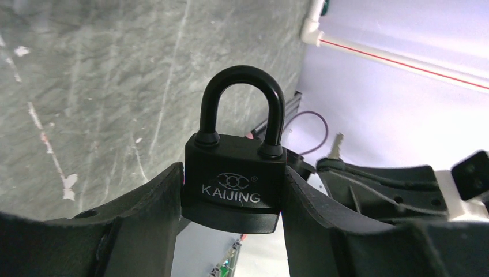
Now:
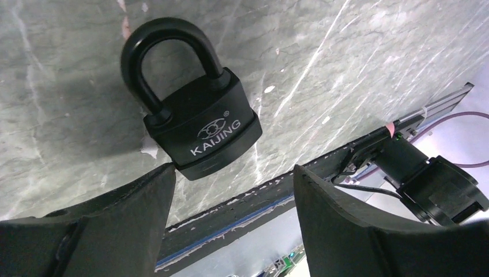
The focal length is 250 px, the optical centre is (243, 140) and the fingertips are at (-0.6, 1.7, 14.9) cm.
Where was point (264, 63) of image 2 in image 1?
[129, 128]
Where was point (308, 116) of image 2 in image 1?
[175, 147]
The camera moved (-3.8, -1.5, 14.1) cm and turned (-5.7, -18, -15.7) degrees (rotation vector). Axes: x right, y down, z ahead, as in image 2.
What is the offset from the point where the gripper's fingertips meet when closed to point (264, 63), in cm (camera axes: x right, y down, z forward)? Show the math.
Match in image 1: (129, 128)
Lens distortion: small
With the camera's turn undone = (129, 128) rotated by (5.7, 18, 15.7) degrees = (223, 87)
Disparity in x = 223 - 264 = -41 px
Pixels from centre = 223 - 243 = -20 px
Depth = (focal length · move right - pixels from centre · move ahead) / disparity = (250 · (-3.8) - (-20) · 14.1) / (-41) = (-950 - (-282)) / (-41) = -668 / (-41) = 16.3 cm
Right of the camera = (x - centre x) · depth / focal length = (264 - 243) · 16.3 / 250 = 1.4 cm
Down from the camera = (y - centre y) · depth / focal length = (63 - 140) · 16.3 / 250 = -5.0 cm
Offset = (right, down, depth) - fingertips = (1.4, -5.0, 16.3) - (-0.6, 1.7, 14.9) = (2.0, -6.7, 1.4) cm
Would closing now pinch that exact spot? no
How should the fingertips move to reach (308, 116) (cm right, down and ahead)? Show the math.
Match in image 1: (175, 147)
Lens distortion: small
With the camera's turn undone = (175, 147) rotated by (5.7, 18, 15.7) degrees = (258, 115)
Disparity in x = 258 - 308 = -50 px
Pixels from centre = 258 - 243 = 15 px
Depth = (focal length · move right - pixels from centre · move ahead) / disparity = (250 · (-3.8) - 15 · 14.1) / (-50) = (-950 - 211.5) / (-50) = -1161.5 / (-50) = 23.2 cm
Right of the camera = (x - centre x) · depth / focal length = (308 - 243) · 23.2 / 250 = 6.0 cm
Down from the camera = (y - centre y) · depth / focal length = (116 - 140) · 23.2 / 250 = -2.2 cm
Offset = (right, down, depth) - fingertips = (6.0, -2.2, 23.2) - (-0.6, 1.7, 14.9) = (6.6, -3.9, 8.3) cm
Would closing now pinch that exact spot? no
